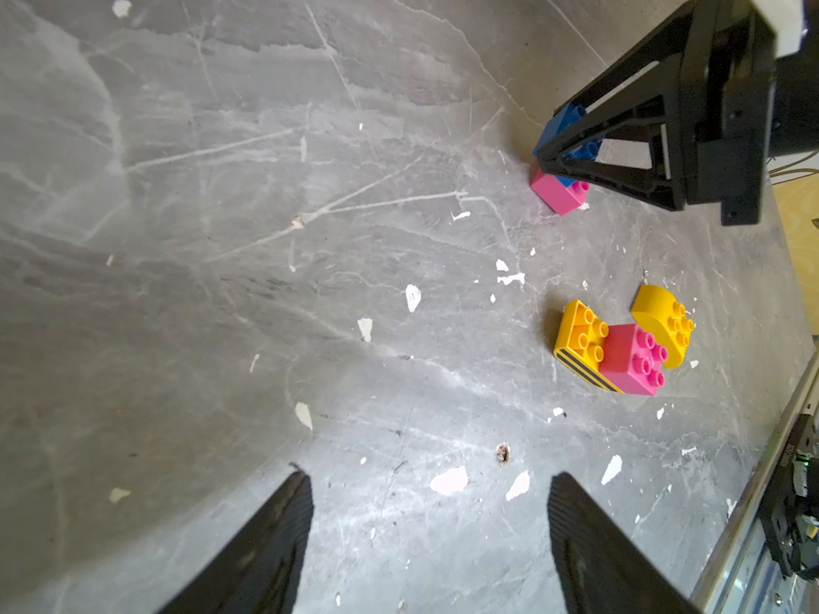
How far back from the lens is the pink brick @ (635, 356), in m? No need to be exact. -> 0.20 m
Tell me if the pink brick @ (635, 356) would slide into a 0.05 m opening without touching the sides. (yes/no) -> yes
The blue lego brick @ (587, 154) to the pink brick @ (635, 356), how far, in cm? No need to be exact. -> 11 cm
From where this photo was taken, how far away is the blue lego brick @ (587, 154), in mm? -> 197 mm
